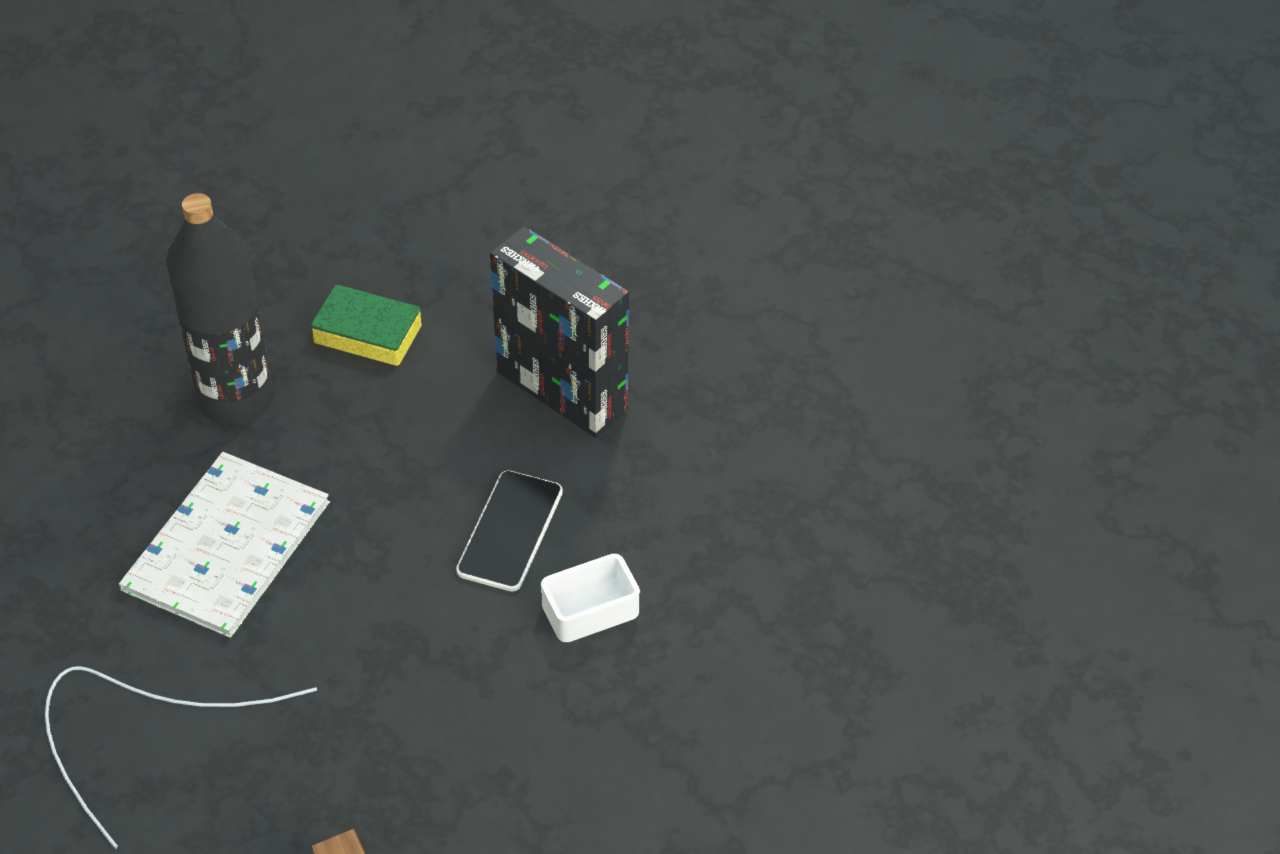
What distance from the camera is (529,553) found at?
7.610ft

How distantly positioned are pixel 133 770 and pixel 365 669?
0.842 feet

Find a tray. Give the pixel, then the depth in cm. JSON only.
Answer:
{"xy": [590, 597], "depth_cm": 228.9}

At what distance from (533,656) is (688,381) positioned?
42.4 centimetres

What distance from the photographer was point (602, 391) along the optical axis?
93.94 inches

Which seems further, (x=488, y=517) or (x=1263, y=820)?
(x=488, y=517)

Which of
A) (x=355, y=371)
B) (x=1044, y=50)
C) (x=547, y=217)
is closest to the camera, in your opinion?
(x=355, y=371)

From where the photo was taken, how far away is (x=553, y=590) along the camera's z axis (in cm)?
227.6

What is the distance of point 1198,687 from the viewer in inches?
87.77

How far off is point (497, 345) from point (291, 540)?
0.337 metres

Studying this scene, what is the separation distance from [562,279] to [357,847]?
0.659 metres

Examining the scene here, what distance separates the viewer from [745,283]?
2.598 meters

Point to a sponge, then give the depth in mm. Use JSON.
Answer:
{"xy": [366, 324], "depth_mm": 2501}

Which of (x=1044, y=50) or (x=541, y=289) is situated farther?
(x=1044, y=50)

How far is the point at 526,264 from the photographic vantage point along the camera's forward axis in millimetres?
2333

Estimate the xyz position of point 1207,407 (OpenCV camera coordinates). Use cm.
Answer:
(66.4, -2.3, 247.9)

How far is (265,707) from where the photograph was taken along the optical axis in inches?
86.54

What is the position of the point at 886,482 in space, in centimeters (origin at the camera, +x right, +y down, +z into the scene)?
(27.9, 6.3, 240.1)

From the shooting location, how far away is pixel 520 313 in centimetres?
238.0
